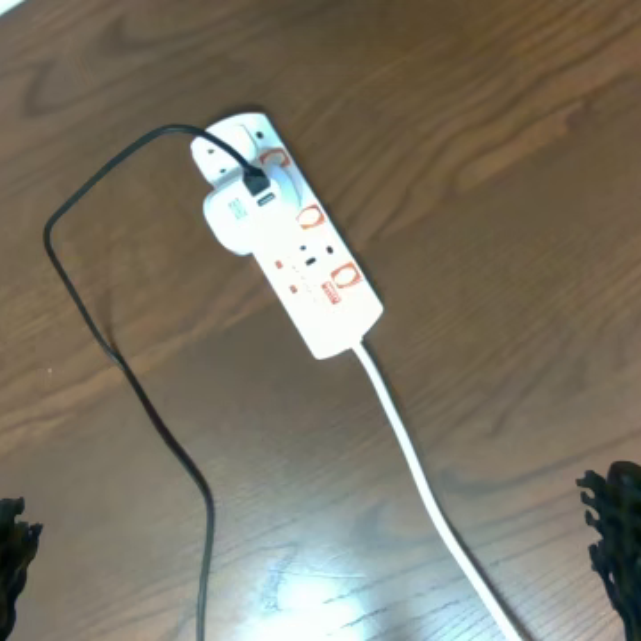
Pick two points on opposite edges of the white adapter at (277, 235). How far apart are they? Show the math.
Real size: about 20.3 cm
Opposite edges: (211, 127), (347, 347)
Size in the image = sqrt((347 - 211)^2 + (347 - 127)^2) = 259 px
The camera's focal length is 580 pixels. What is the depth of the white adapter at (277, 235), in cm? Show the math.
Depth = focal length * real size / size in the image = 580 * 20.3 / 259 = 45.5 cm
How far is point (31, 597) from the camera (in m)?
0.48
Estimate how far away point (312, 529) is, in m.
0.46
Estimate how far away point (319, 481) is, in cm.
45.7
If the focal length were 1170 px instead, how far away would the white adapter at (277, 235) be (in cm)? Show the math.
Depth = focal length * real size / size in the image = 1170 * 20.3 / 259 = 91.7 cm
